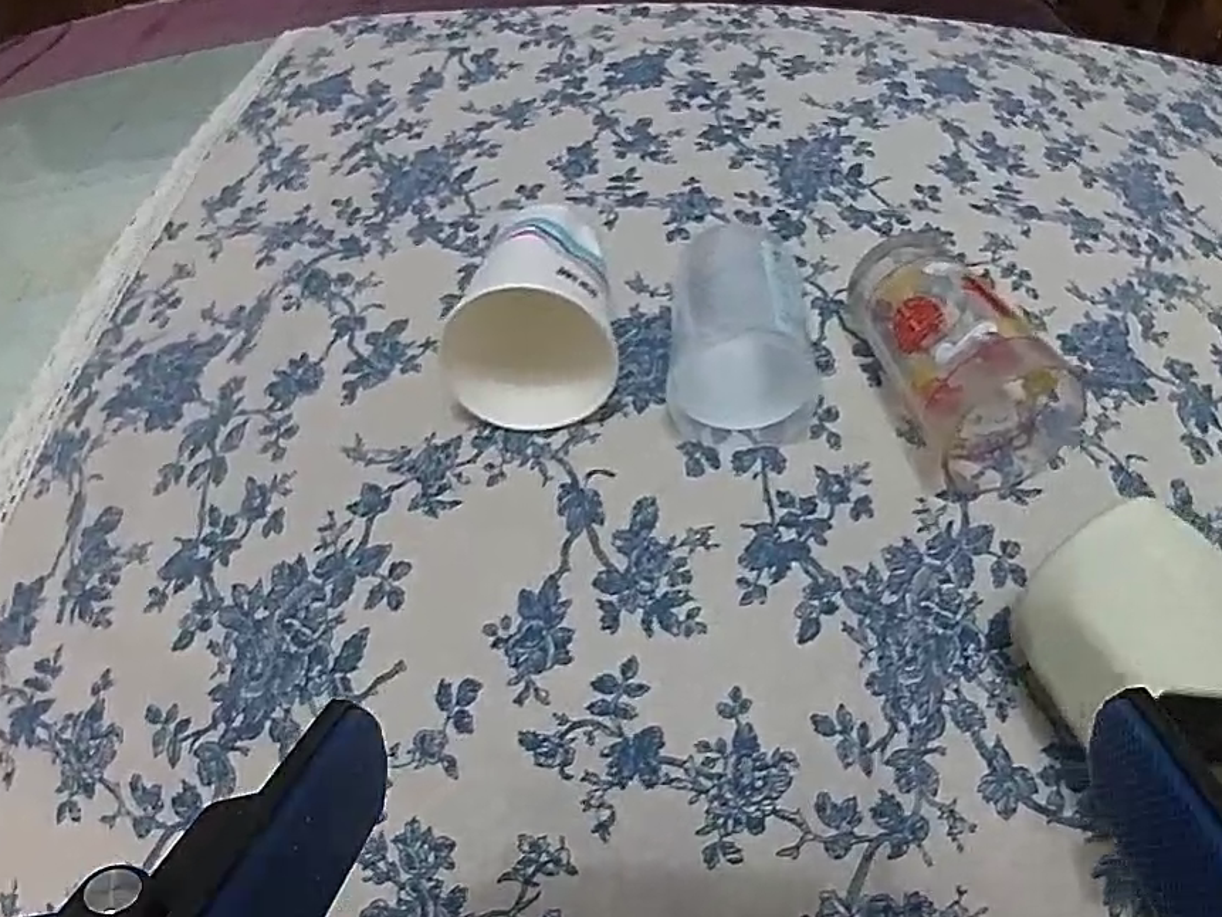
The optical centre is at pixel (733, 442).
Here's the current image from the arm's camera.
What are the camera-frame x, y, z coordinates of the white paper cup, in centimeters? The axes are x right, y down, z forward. (-7.8, -4.6, 32.8)
